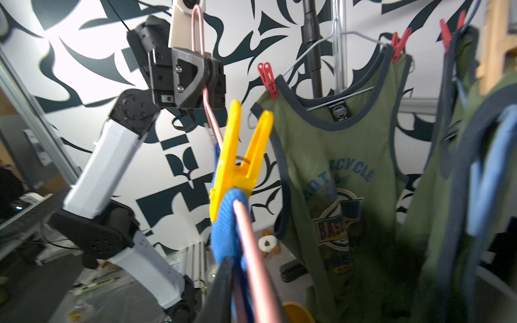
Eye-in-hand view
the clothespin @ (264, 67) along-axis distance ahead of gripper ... 9.6 inches.
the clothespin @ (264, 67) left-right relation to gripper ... Right.
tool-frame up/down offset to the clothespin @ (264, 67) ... 3.4 inches up.
